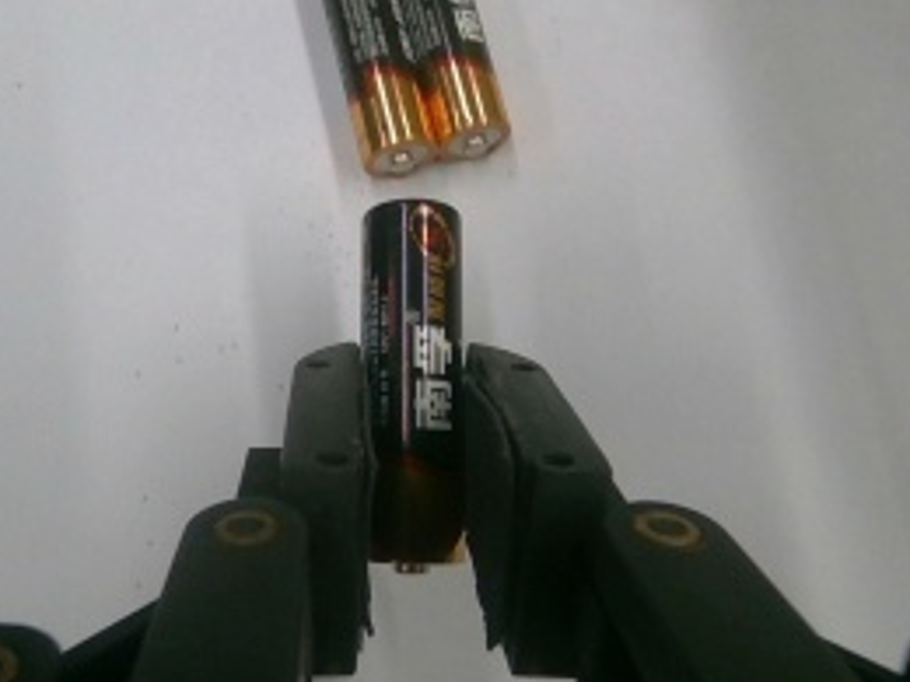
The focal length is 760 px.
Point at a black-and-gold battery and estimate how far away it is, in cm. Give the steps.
Pixel: (463, 106)
Endpoints: (422, 68), (486, 52)
Size in the image = √((486 - 422)² + (68 - 52)²) = 66 px
Physical size ≈ 1.2 cm
Distance from the camera = focal length · physical size / size in the image = 760 · 1.2 / 66 = 13.8 cm
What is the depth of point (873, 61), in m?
0.15
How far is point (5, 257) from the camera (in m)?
0.14
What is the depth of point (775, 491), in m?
0.14
